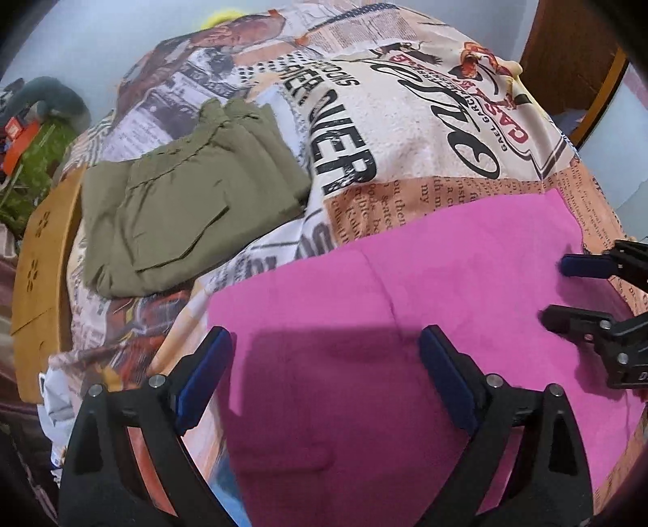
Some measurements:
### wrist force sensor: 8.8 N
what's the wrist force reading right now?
8.8 N

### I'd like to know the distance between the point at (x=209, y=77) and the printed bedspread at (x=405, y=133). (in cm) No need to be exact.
Around 38 cm, point to point.

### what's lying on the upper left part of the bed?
folded olive green garment, looks like shorts

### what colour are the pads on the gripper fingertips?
The fingertip pads are dark blue.

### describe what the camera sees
Black gripper jaws reach over a bed with a newspaper-print cover, where a pink cloth and an olive green garment are laid out.

